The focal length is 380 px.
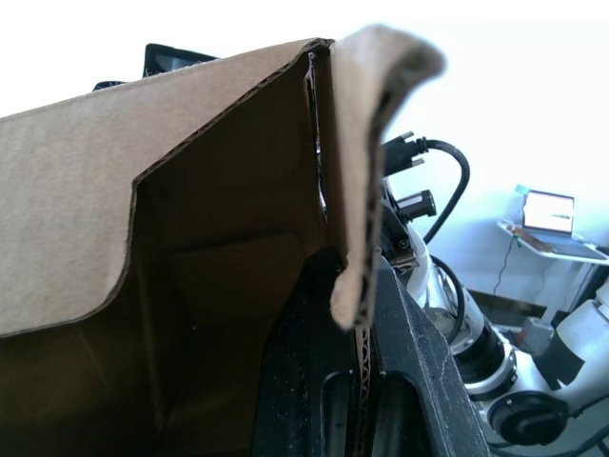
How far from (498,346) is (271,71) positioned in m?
0.329

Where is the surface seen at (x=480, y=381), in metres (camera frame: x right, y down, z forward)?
(0.148, 0.130, 0.314)

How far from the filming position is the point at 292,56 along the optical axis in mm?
63

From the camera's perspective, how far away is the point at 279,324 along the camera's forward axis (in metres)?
0.069

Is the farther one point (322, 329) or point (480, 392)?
point (480, 392)

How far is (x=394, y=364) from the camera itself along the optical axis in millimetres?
62

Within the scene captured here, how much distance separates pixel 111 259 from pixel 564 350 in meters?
0.391

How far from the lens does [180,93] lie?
0.063 meters

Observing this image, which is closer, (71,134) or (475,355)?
(71,134)

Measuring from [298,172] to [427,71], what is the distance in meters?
0.055

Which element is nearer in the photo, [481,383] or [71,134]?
[71,134]

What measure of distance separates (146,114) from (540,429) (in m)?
0.402

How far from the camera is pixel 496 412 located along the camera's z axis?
321 millimetres

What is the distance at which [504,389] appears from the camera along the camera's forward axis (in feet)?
1.033

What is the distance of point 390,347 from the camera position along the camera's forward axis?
0.210 ft

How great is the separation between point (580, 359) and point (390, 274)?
0.338m

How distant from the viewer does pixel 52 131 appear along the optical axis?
6.5 cm

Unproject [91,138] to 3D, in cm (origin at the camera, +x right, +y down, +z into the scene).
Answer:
(-3.6, -1.5, 6.2)

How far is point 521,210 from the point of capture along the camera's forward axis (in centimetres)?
121.6

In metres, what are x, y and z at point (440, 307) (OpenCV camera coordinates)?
(0.101, 0.060, 0.281)

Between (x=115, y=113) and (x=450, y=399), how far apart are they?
7.3 centimetres
